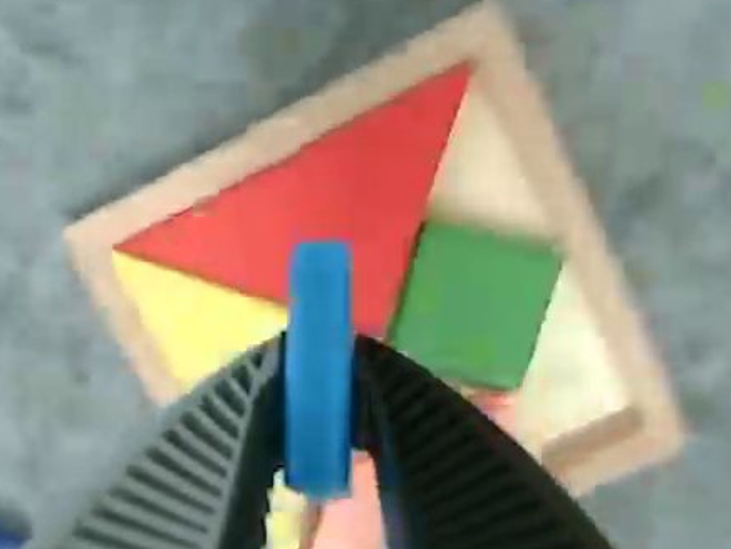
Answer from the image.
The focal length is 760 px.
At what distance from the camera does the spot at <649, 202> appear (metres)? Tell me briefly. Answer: Looks like 0.178 m.
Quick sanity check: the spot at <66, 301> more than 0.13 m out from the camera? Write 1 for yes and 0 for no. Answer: 1
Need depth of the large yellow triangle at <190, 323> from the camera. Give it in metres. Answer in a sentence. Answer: It's roughly 0.188 m from the lens.
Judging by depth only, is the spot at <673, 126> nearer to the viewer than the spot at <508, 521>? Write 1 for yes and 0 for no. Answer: 0
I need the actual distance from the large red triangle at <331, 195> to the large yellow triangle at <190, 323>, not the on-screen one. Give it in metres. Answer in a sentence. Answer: I'd say 0.048 m.
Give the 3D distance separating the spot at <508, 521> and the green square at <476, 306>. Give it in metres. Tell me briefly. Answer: About 0.100 m, straight-line.
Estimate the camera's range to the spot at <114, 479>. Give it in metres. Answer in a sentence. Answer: Its depth is about 0.092 m.
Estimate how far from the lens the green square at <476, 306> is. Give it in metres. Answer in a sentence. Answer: I'd say 0.185 m.
